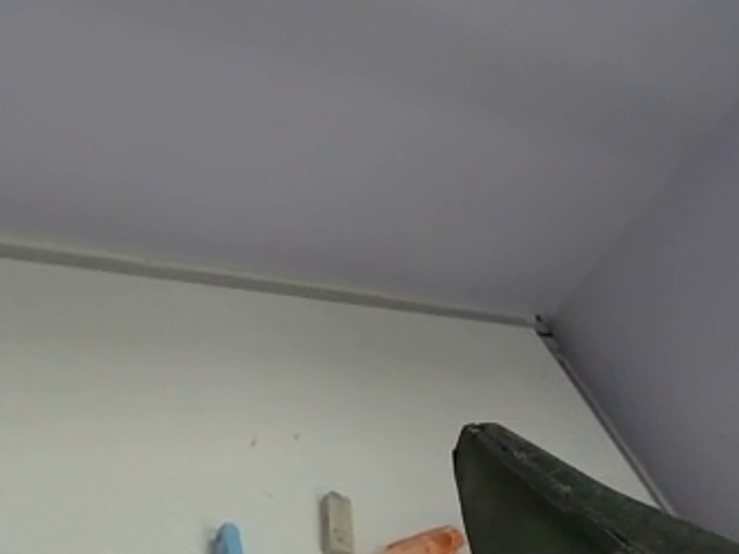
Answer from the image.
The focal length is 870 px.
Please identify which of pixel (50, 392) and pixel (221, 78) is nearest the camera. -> Pixel (50, 392).
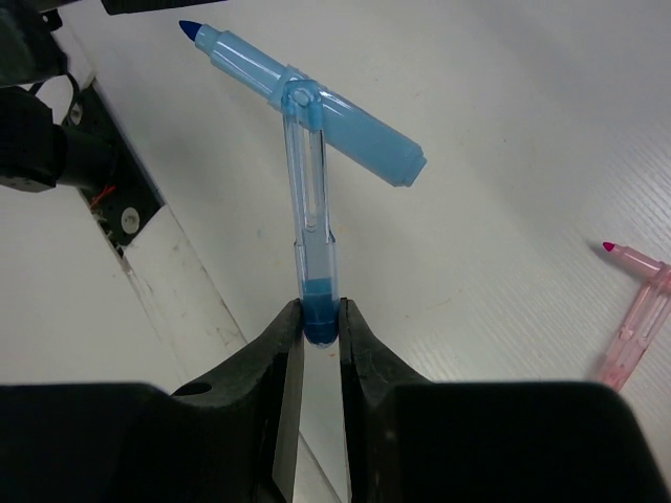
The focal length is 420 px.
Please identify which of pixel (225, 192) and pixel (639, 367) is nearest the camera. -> Pixel (639, 367).
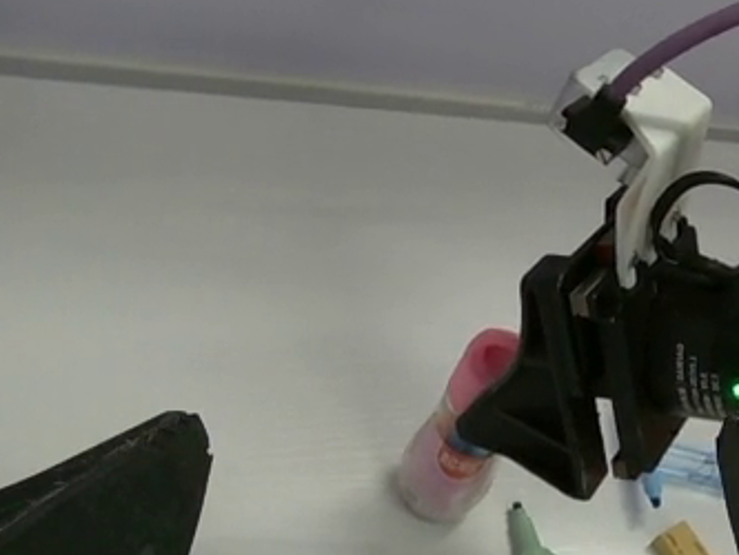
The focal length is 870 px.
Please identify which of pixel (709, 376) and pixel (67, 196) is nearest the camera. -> Pixel (709, 376).
